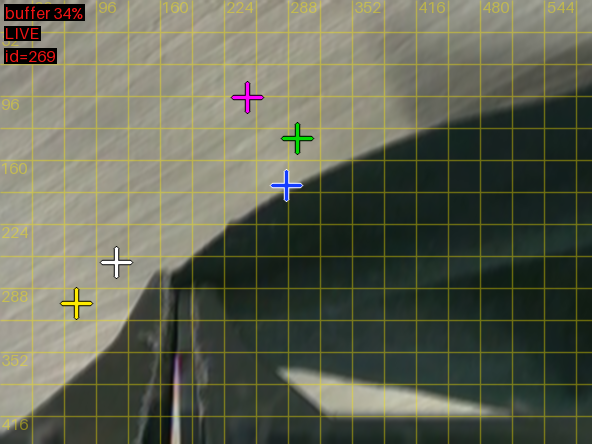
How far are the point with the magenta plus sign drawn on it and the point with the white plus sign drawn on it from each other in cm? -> 9.6
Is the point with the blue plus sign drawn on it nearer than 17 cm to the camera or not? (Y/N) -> N
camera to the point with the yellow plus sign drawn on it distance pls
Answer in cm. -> 37.4
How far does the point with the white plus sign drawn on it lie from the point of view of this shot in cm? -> 36.2
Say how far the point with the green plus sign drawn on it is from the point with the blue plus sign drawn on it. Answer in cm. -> 2.0
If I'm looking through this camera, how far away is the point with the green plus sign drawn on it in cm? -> 32.9
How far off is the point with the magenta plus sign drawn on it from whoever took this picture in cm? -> 32.7
